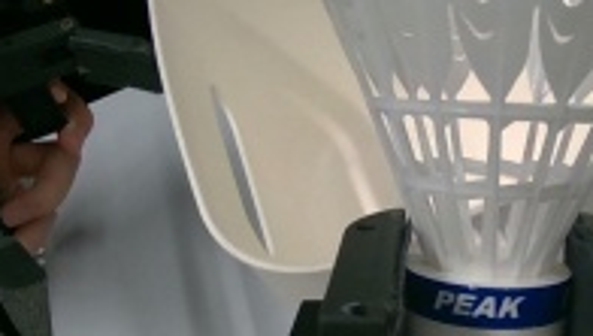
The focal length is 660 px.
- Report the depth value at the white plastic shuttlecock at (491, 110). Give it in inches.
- 2.5 inches
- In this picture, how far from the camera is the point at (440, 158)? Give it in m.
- 0.067 metres
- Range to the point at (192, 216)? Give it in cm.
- 38.0 centimetres
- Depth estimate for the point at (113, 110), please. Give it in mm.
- 446 millimetres
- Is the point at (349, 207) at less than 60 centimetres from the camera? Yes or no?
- yes
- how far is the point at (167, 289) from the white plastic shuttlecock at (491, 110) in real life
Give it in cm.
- 31.5 centimetres
